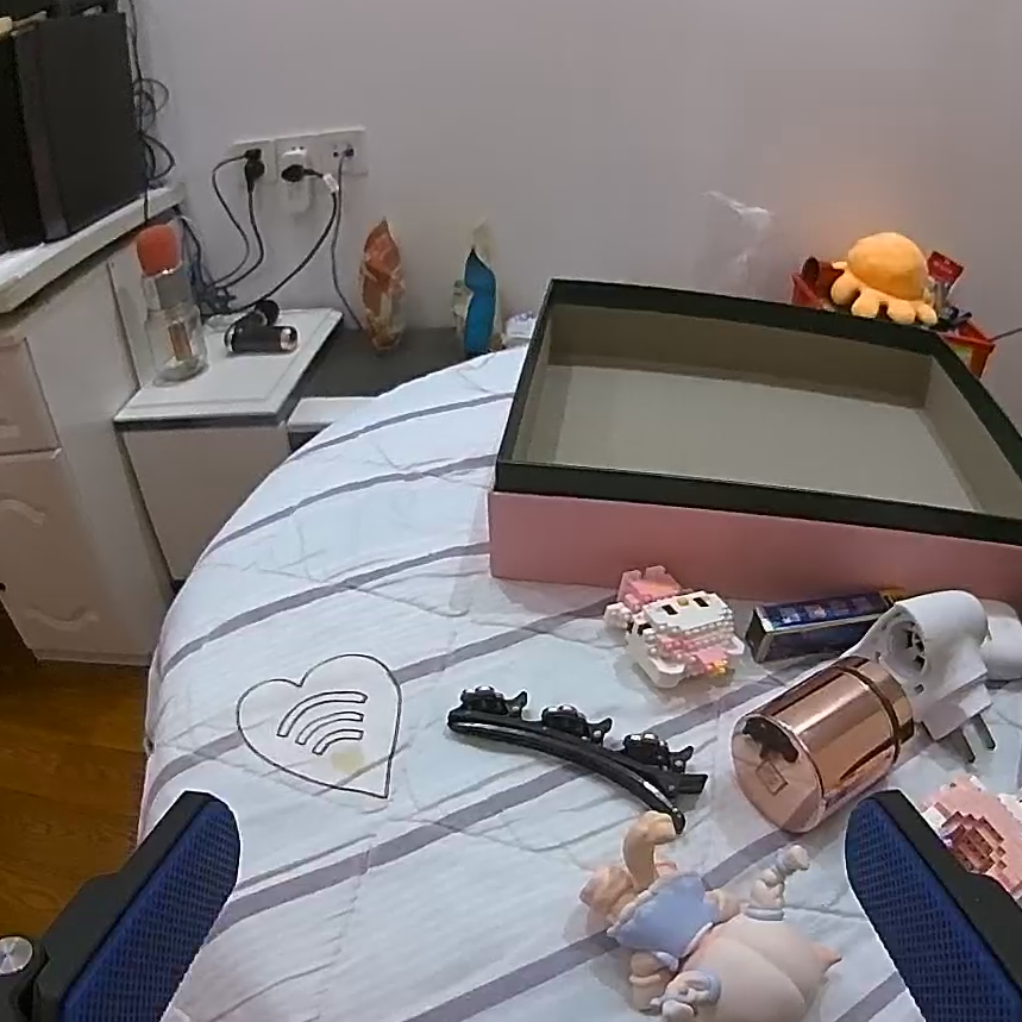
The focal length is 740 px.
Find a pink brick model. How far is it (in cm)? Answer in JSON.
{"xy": [985, 831], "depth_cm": 20.9}
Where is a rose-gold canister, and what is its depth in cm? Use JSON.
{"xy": [840, 728], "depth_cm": 22.3}
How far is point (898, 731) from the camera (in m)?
0.23
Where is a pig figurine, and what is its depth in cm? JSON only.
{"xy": [728, 965], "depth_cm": 17.3}
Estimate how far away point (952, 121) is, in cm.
97.0
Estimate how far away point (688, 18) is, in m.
0.92
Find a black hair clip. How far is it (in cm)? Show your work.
Position in the image: (643, 766)
Opposite edges: (462, 692), (696, 793)
Span in the image = √((696 − 462)² + (793 − 692)²) = 255 px
Real span ≈ 9.1 cm
Distance from the camera = focal length × real span ÷ span in the image = 740 × 9.1 ÷ 255 = 26.4 cm
